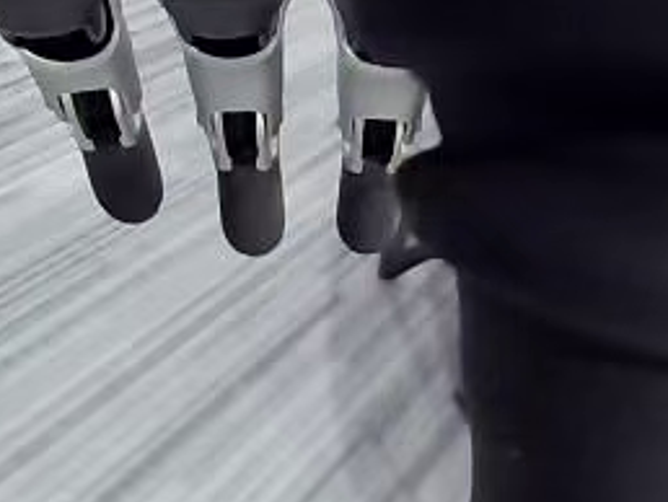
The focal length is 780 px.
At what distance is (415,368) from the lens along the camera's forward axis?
859mm

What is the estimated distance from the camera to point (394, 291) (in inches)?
34.55

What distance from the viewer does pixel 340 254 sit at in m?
0.848

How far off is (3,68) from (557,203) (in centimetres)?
70.6

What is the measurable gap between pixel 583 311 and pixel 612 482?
0.018 meters

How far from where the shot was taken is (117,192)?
0.175 m

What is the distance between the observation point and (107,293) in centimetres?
67.7

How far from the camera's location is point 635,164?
0.212 ft

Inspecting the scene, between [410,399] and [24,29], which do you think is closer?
[24,29]

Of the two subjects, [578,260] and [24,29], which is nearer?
[578,260]

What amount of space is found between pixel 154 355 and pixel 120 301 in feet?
0.176

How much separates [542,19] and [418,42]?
0.013 metres

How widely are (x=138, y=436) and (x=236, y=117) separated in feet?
1.775

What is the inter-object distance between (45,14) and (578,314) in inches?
3.33

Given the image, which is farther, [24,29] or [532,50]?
[24,29]

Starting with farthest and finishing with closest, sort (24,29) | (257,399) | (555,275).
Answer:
(257,399) → (24,29) → (555,275)

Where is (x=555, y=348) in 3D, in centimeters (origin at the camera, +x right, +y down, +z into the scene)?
(1.8, 0.8, 6.3)

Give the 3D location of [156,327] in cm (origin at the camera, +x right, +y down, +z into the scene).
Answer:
(-15.3, 6.8, 69.2)

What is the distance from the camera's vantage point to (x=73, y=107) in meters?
0.148

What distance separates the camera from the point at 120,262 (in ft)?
2.277

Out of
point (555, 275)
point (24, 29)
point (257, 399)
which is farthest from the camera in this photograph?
point (257, 399)

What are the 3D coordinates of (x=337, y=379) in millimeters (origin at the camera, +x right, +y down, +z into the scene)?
(4, 131, 789)

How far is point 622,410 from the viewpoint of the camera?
64 millimetres
